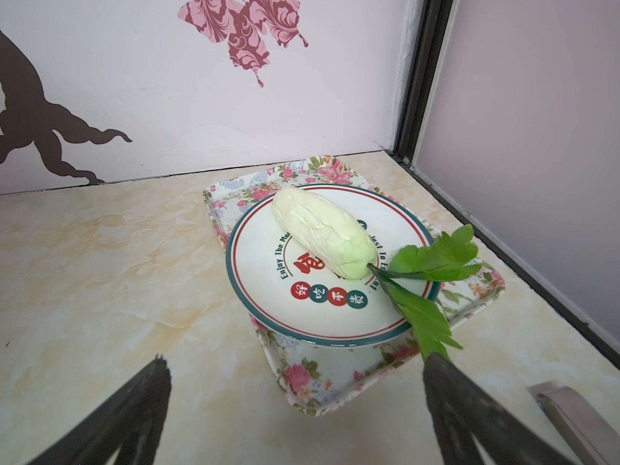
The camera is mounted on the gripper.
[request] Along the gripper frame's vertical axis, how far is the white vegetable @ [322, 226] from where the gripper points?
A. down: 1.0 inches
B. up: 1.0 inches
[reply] A. down: 1.0 inches
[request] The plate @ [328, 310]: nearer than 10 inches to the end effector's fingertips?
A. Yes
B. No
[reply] A. Yes
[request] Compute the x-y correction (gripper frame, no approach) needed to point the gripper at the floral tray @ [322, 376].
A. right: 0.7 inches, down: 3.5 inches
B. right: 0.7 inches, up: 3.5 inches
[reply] A. right: 0.7 inches, down: 3.5 inches
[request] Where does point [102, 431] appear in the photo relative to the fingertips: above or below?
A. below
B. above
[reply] A. below
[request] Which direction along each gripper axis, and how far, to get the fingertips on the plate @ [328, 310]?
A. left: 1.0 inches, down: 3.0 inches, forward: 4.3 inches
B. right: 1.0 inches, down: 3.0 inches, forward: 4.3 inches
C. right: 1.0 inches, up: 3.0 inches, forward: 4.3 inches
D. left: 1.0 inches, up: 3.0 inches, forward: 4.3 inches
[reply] B. right: 1.0 inches, down: 3.0 inches, forward: 4.3 inches
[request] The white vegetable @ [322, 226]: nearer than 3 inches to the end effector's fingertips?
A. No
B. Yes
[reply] A. No
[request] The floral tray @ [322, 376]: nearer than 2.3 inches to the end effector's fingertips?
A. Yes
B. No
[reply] B. No
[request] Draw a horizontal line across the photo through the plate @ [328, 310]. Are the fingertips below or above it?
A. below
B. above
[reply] A. below
